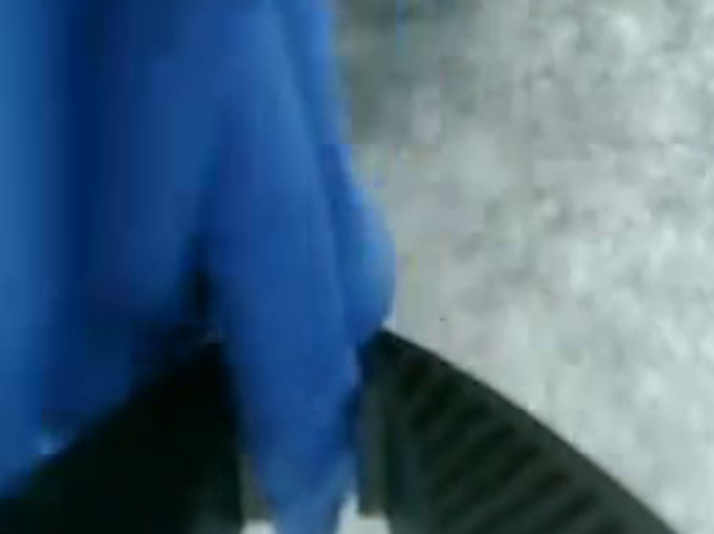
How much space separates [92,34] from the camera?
109 millimetres

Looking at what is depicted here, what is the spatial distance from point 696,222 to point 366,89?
0.042m

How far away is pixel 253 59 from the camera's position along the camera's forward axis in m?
0.109

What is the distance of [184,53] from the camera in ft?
0.356

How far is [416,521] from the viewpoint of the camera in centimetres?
10.7

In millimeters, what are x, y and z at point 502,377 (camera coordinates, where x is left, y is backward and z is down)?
(-18, -157, 14)

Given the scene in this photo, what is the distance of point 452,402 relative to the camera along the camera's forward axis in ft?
0.397

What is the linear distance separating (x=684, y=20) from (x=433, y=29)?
0.092ft

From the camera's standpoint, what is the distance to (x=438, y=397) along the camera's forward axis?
0.401 ft

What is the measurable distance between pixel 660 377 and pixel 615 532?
0.190 ft

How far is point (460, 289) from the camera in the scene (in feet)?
0.498

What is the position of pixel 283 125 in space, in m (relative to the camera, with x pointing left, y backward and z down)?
(0.007, -0.114, -0.013)

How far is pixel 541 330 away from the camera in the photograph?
0.154 meters

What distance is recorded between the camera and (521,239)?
0.488ft

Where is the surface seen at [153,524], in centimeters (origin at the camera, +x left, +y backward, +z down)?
(1.6, -10.4, 2.1)
